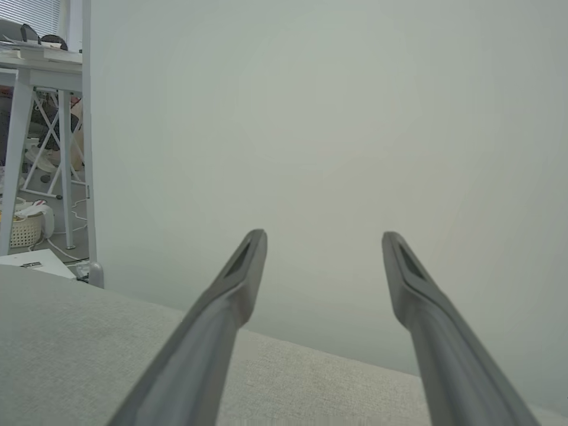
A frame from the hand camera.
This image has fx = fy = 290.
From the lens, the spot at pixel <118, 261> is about 25.8 inches away.
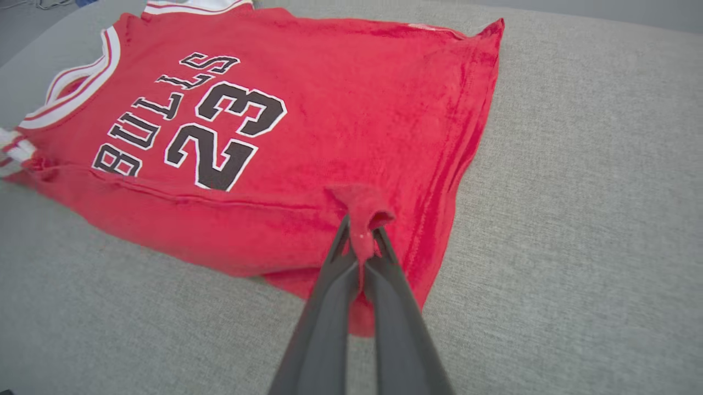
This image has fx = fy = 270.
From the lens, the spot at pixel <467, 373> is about 5.1 inches away.
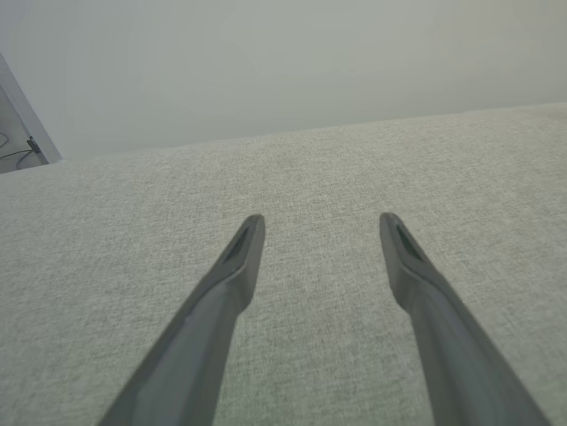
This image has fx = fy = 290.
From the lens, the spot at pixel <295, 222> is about 6.2 inches away.
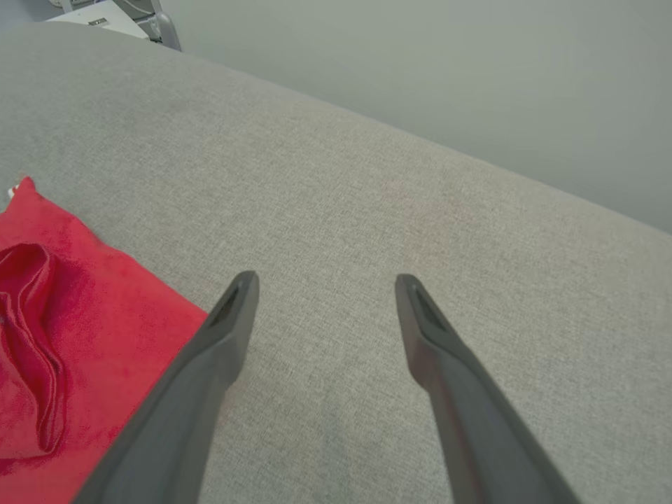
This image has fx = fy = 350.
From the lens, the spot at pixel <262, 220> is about 10.5 inches away.
